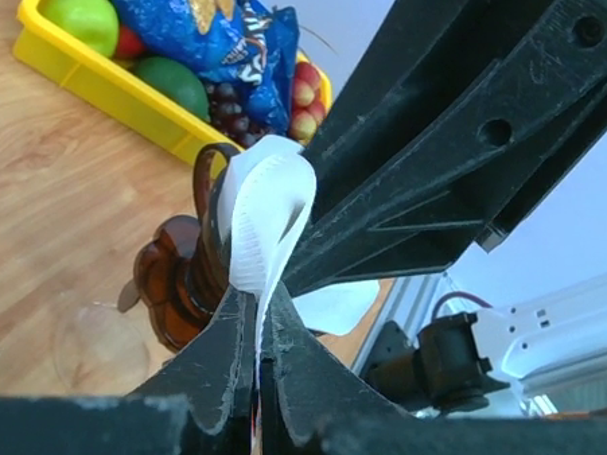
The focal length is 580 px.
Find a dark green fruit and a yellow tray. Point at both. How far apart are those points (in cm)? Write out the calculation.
Dark green fruit: pixel (162, 73), depth ≈ 55.7 cm
Yellow tray: pixel (86, 73), depth ≈ 51.9 cm
Gap across the image ≈ 6.2 cm
Depth gap = 55.7 - 51.9 = 3.8 cm
Distance = √(gap across the image² + depth gap²) = √(6.2² + 3.8²) = 7.3 cm
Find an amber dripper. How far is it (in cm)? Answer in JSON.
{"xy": [178, 283], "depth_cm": 33.9}
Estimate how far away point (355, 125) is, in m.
0.171
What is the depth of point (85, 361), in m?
0.438
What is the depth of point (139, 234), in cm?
52.9
